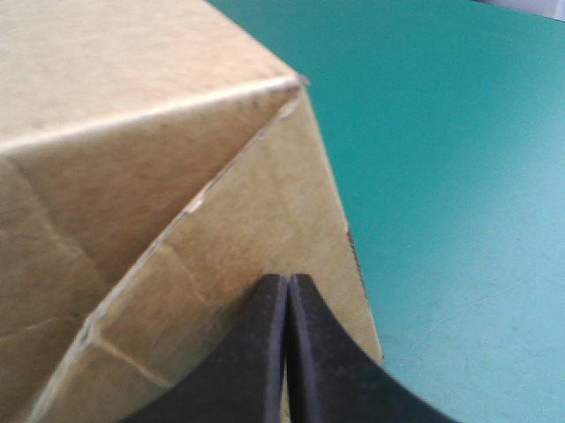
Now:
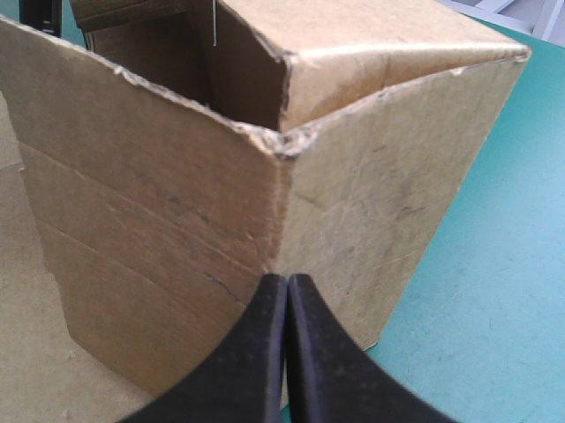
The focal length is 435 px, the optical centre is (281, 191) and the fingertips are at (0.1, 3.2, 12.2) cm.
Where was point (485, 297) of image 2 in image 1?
[461, 334]
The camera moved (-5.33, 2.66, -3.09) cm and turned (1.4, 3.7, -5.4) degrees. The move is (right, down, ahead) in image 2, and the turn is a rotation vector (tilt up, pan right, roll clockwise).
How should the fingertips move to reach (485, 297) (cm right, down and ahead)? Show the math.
Match in image 1: (461, 334)
Lens distortion: small
Corrected for the turn = (461, 334) rotated by (-1.4, -3.7, 5.4) degrees = (416, 357)
Shift in x = 416 - 485 = -69 px
Pixels from centre = 416 - 281 = 135 px
Depth = (focal length × move right - pixels from centre × move ahead) / shift = (435 × (-5.33) - 135 × (-3.09)) / (-69) = (-2318.55 - (-417.15)) / (-69) = -1901.4 / (-69) = 27.6 cm
Right of the camera ≈ 12.7 cm
Down from the camera ≈ 6.7 cm
Offset = (right, down, depth) - fingertips = (12.7, 6.7, 27.6) - (0.1, 3.2, 12.2) = (12.6, 3.5, 15.4) cm
Would the fingertips close on that exact spot? no
